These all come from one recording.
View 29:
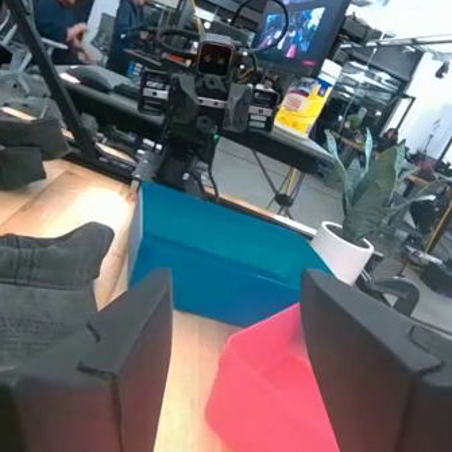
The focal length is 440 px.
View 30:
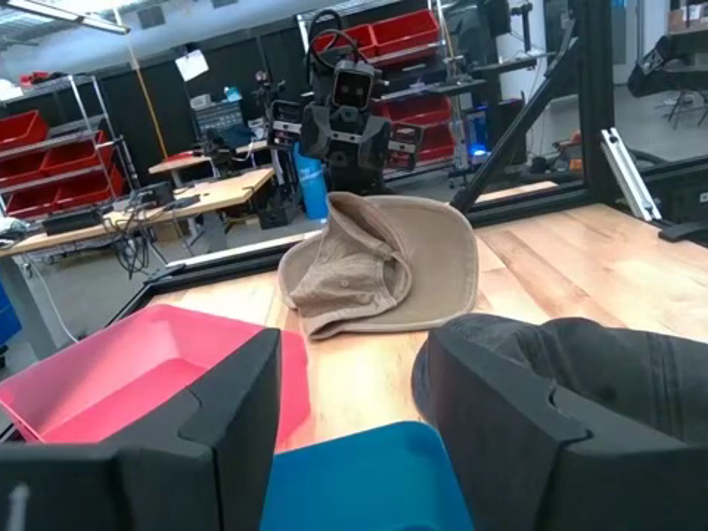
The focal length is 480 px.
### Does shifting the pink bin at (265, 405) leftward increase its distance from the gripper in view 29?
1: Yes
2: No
2

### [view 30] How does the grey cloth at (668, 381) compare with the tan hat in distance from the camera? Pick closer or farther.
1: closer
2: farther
1

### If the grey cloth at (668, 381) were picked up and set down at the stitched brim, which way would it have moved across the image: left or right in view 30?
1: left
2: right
1

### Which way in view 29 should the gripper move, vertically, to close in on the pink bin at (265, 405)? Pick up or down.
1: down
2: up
1

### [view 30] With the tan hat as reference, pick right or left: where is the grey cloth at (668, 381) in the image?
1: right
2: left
1

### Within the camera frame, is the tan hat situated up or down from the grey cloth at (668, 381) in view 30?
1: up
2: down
1

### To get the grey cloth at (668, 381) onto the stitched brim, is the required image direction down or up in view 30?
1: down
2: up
2

